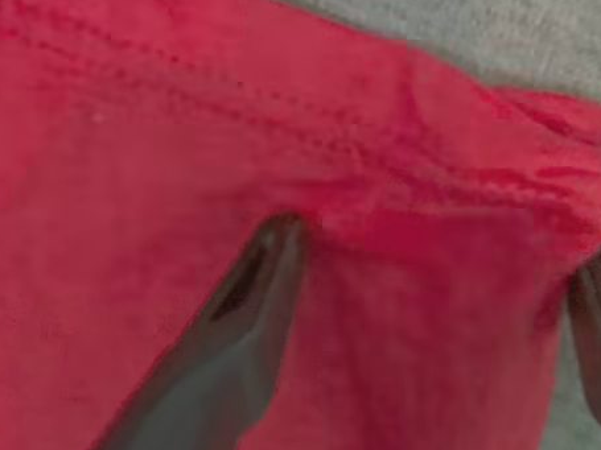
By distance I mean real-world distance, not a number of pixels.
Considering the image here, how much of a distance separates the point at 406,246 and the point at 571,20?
0.041m

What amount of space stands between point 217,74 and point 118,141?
18 millimetres

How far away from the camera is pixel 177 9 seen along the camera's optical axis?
0.310 feet

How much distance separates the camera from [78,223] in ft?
0.339

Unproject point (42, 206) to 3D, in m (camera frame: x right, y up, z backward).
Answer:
(-0.038, 0.003, -0.104)

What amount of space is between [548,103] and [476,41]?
14mm

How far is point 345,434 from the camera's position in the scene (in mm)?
102

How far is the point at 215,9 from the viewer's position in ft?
0.309

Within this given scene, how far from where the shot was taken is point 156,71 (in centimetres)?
9.6

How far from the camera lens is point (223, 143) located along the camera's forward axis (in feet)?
0.319

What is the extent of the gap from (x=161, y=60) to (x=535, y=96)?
54 mm

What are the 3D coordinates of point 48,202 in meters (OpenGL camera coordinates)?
(-0.037, 0.004, -0.104)

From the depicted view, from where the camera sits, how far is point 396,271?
9.7 cm

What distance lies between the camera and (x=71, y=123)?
0.100 metres

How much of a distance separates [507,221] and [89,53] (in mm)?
65

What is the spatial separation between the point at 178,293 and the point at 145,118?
0.087 ft

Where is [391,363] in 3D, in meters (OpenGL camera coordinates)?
(0.014, -0.021, -0.099)

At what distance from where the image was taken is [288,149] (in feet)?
0.315
